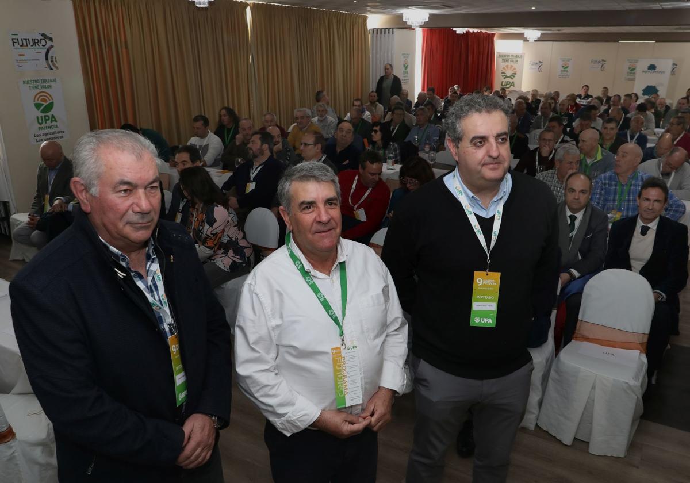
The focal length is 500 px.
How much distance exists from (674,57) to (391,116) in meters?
13.2

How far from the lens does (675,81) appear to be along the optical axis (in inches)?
649

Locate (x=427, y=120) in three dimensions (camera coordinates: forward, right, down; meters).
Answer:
(7.61, 1.26, -1.84)

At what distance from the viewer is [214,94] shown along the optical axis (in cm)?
933

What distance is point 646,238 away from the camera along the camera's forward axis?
3412 millimetres

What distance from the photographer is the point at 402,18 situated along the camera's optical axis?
13008 millimetres

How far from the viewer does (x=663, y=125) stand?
1155 cm

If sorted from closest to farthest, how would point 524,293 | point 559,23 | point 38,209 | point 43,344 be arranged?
point 43,344 < point 524,293 < point 38,209 < point 559,23

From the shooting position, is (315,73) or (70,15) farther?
(315,73)

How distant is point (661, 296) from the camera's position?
3232 mm

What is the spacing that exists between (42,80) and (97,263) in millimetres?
6433

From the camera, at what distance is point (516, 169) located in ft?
19.0

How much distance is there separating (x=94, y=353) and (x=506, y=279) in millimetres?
1195

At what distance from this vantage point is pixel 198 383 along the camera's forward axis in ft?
4.68

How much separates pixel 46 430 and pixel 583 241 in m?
3.23

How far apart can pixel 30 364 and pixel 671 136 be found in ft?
22.0

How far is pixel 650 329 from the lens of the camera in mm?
3141

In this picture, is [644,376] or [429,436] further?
[644,376]

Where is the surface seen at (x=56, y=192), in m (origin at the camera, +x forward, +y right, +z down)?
(5.02, -2.90, -0.49)

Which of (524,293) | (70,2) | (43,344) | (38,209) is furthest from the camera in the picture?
(70,2)

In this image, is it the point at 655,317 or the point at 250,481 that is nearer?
the point at 250,481

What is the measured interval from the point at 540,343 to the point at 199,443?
78.1 inches

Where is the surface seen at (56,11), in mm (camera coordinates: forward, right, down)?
(6477, -3738, -2978)
